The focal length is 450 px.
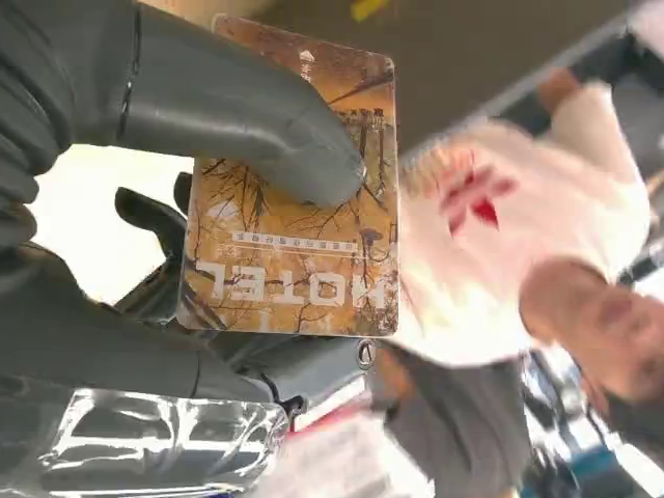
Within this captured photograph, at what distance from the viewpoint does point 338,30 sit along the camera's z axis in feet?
0.969

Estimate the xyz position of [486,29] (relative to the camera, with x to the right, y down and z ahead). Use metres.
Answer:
(0.079, -0.112, 0.227)

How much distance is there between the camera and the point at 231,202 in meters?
0.113

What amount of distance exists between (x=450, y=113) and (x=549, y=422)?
196.8 centimetres

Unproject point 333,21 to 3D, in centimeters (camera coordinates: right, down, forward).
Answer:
(0.1, -15.5, 30.5)

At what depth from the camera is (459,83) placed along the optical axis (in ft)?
0.719

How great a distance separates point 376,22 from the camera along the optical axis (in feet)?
0.915

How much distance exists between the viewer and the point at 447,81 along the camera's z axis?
0.224 metres

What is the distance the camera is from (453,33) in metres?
0.238

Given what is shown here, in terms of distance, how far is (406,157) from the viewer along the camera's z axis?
0.711ft

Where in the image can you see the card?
[302, 218]

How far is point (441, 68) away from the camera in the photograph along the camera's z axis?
0.230 meters
